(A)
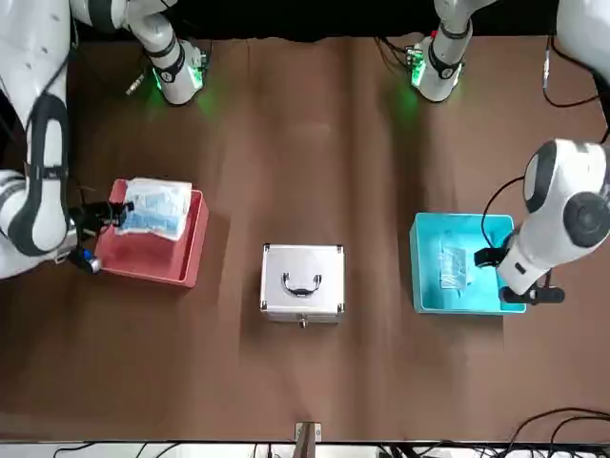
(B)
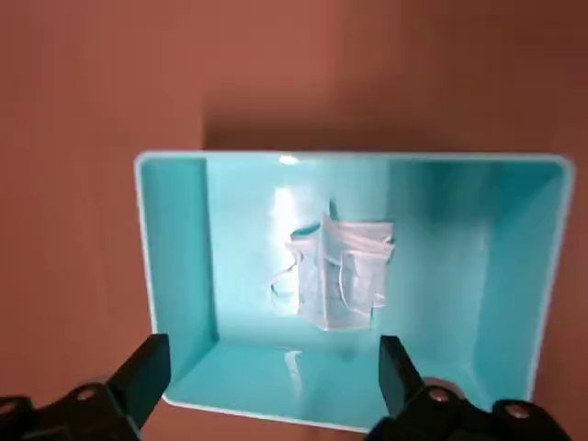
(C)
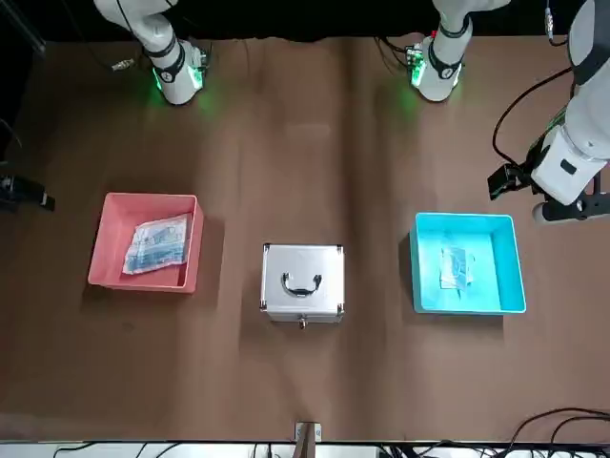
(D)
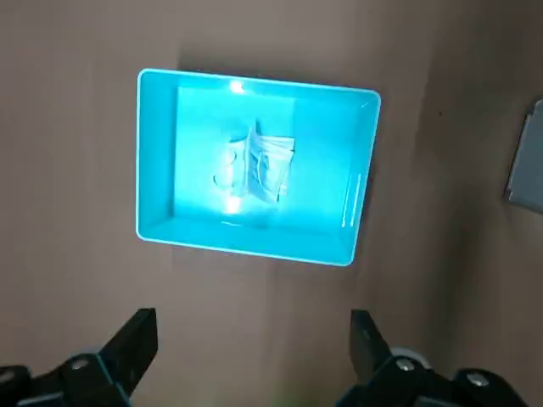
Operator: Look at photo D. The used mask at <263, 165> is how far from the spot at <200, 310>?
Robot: approx. 29.6 centimetres
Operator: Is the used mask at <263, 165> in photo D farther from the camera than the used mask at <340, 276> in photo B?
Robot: yes
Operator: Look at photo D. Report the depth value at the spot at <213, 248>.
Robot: approx. 47.7 centimetres
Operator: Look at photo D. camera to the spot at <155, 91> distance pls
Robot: approx. 47.1 centimetres
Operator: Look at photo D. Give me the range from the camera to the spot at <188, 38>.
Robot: approx. 50.2 centimetres
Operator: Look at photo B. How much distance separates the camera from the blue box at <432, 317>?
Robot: approx. 37.6 centimetres
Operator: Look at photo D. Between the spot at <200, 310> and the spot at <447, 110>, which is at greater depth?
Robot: the spot at <200, 310>
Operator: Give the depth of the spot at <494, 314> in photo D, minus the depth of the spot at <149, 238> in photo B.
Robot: 26.1 centimetres
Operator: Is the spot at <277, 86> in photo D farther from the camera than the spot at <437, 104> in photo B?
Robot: yes
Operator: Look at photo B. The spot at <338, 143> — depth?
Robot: approx. 34.9 centimetres
